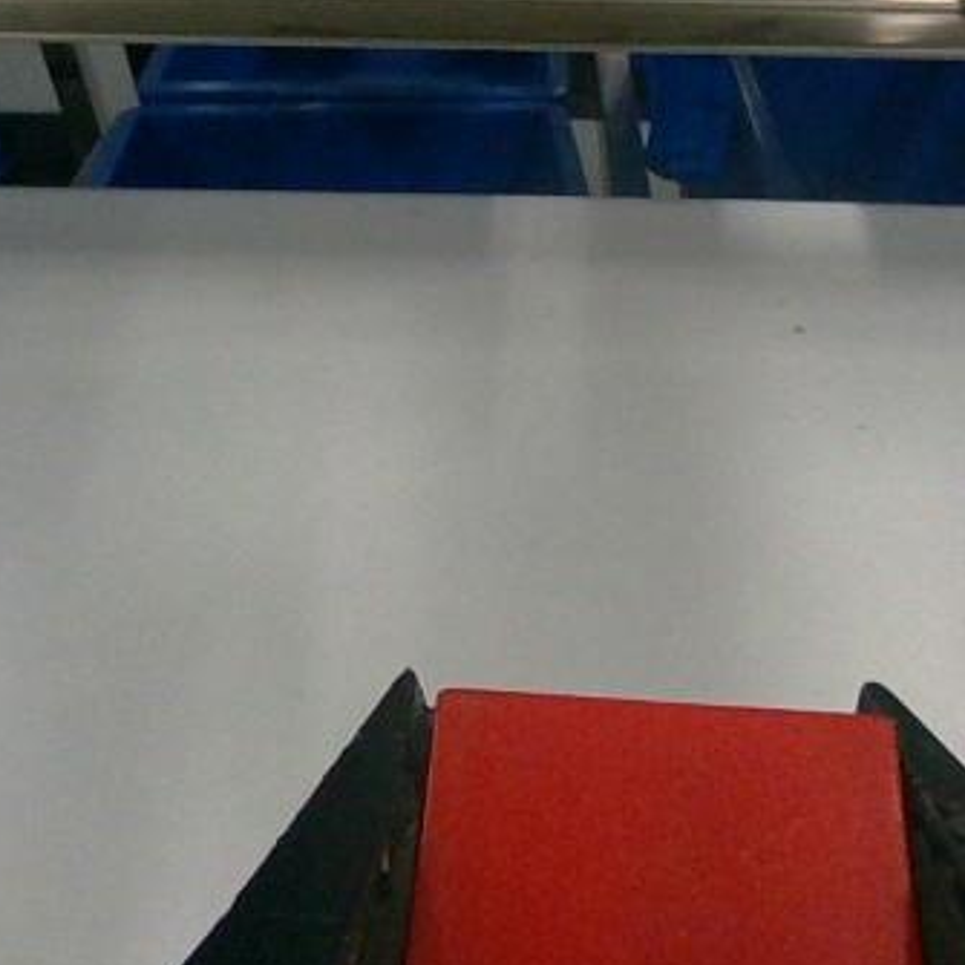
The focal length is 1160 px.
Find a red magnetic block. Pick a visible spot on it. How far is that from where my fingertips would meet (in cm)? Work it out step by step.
Where the fingertips would meet: at (641, 719), depth ≈ 10.1 cm
Red magnetic block: at (663, 917), depth ≈ 7.6 cm
Ahead = object depth - fingertip depth = 7.6 - 10.1 = -2.5 cm
Right of the fingertips ≈ -0.1 cm
Down from the fingertips ≈ 0.7 cm
Distance = √(ahead² + right² + down²) = √((-2.5)² + (-0.1)² + 0.7²) = 2.6 cm
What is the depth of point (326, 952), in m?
0.067
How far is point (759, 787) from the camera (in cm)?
8.1
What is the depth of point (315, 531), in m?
0.329
